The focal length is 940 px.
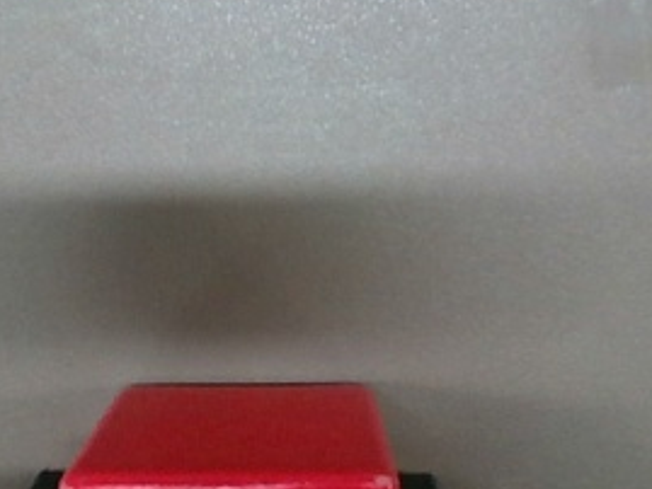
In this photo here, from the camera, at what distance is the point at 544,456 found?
0.193 meters

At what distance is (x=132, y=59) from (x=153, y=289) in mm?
45

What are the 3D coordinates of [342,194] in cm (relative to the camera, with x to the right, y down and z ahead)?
(0.3, -1.0, 18.4)

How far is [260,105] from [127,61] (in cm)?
2.7

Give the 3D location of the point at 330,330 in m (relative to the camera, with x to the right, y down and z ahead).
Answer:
(0.001, 0.017, 0.187)

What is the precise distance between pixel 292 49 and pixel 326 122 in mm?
15

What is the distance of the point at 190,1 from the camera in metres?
0.177

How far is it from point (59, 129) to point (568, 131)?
0.099 meters

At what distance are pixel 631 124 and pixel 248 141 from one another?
0.247ft

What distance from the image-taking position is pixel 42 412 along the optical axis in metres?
0.185

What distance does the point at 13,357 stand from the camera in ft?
0.602

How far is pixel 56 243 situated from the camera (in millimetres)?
181

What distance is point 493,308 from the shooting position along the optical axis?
18.9 cm

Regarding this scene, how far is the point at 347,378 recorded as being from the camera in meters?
0.189

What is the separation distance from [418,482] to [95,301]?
2.79 inches

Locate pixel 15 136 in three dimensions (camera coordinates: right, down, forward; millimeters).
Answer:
(-60, -21, 178)

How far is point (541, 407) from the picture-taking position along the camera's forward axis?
0.192m

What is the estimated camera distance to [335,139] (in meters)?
0.182
